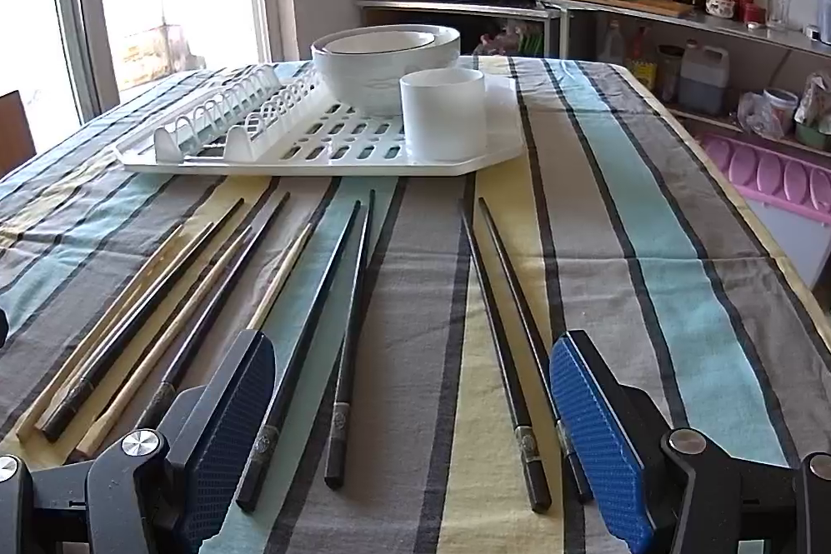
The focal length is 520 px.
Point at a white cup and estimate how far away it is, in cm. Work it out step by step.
Location: (441, 100)
Edges: (403, 119), (485, 111)
Span in the image = sqrt((485 - 403)^2 + (119 - 111)^2) = 82 px
Actual span: about 6.4 cm
Depth = focal length * actual span / span in the image = 520 * 6.4 / 82 = 40.6 cm
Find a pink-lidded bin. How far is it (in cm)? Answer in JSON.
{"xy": [802, 205], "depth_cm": 105.3}
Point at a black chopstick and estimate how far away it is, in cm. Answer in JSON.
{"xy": [496, 239], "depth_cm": 32.0}
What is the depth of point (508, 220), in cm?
34.4
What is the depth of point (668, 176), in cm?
39.2
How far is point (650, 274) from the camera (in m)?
0.280
